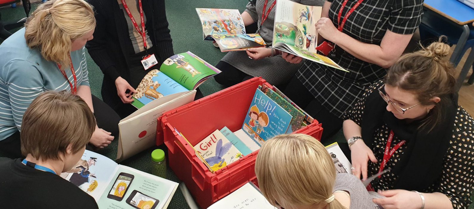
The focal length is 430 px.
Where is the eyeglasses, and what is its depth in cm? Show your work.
Position in the image: (393, 103)
Opposite edges: (379, 92), (407, 110)
Size in the image = √((407 - 379)² + (110 - 92)²) = 33 px
Actual size ≈ 12.6 cm
Distance = focal length × actual size / size in the image = 430 × 12.6 / 33 = 164.2 cm
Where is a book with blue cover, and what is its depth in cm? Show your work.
Position in the image: (265, 118)
Opposite edges: (256, 90), (272, 136)
Size in the image = √((272 - 256)² + (136 - 90)²) = 49 px
Actual size ≈ 24.6 cm
Distance = focal length × actual size / size in the image = 430 × 24.6 / 49 = 215.9 cm
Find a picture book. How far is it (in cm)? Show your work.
Position in the image: (173, 78)
Opposite edges: (134, 96), (208, 63)
Size in the image = √((208 - 134)² + (96 - 63)²) = 81 px
Actual size ≈ 41.9 cm
Distance = focal length × actual size / size in the image = 430 × 41.9 / 81 = 222.4 cm
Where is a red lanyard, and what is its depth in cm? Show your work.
Position in the image: (389, 151)
Opposite edges: (379, 177), (393, 130)
Size in the image = √((393 - 379)² + (177 - 130)²) = 49 px
Actual size ≈ 20.0 cm
Distance = focal length × actual size / size in the image = 430 × 20.0 / 49 = 175.5 cm
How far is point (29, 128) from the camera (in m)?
1.450
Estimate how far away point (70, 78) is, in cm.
196.4
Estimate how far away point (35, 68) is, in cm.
175.2
